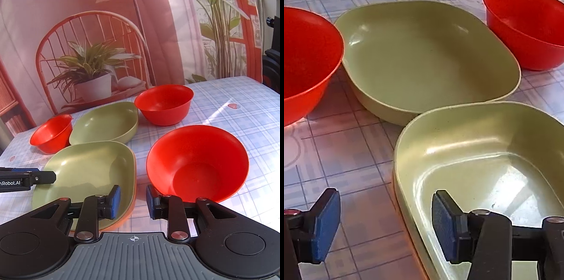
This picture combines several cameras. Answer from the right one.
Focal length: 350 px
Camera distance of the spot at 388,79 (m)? 0.284
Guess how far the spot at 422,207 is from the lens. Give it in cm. 20.2
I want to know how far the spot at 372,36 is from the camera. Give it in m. 0.305
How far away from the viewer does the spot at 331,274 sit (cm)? 18.0
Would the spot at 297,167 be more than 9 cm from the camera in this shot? yes
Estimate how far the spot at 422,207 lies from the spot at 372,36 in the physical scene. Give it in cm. 17.5
